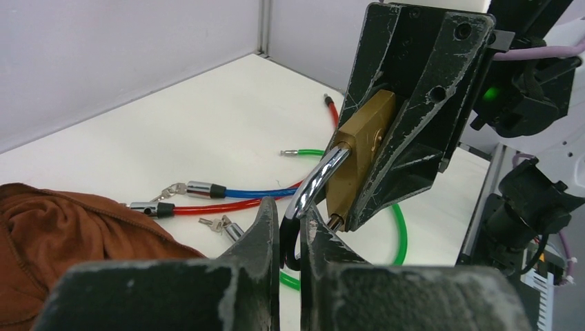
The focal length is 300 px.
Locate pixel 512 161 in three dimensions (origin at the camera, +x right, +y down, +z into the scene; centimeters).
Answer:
(48.1, -1.1, 66.2)

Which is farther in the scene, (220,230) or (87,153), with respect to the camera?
(87,153)

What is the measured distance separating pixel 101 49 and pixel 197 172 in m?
0.32

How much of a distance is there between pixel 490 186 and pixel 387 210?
0.24 metres

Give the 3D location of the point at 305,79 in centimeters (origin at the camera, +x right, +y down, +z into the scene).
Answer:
(2.2, -23.8, 81.9)

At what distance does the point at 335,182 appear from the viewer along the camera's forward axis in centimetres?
14.9

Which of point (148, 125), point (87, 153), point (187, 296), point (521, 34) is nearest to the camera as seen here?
point (187, 296)

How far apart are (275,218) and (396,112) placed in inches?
3.90

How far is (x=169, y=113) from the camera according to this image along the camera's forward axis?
2.087 feet

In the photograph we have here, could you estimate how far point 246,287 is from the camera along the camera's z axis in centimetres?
3.8

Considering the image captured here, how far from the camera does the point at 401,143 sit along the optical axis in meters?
0.15

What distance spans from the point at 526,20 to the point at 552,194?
294 millimetres

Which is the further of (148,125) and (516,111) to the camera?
(148,125)

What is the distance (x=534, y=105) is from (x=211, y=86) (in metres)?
0.66

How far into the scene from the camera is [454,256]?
46.4 cm

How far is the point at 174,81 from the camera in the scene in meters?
0.74

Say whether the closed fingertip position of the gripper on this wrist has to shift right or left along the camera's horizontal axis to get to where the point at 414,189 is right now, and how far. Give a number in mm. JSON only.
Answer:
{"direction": "right", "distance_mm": 74}

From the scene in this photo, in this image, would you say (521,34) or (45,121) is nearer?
(521,34)

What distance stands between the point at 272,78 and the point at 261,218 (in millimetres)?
738

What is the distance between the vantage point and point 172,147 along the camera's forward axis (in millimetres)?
562

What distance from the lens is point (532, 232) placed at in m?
0.44

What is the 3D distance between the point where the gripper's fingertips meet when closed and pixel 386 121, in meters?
0.07

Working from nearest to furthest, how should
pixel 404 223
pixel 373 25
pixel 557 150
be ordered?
1. pixel 373 25
2. pixel 557 150
3. pixel 404 223

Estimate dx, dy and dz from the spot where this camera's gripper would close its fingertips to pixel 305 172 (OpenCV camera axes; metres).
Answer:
(0.017, -0.007, 0.408)

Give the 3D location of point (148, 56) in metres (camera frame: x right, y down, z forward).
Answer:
(-0.335, -0.248, 0.667)

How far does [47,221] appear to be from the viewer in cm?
39.9

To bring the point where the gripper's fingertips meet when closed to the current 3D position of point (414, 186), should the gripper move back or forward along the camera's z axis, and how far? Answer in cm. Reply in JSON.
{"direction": "forward", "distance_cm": 3.4}
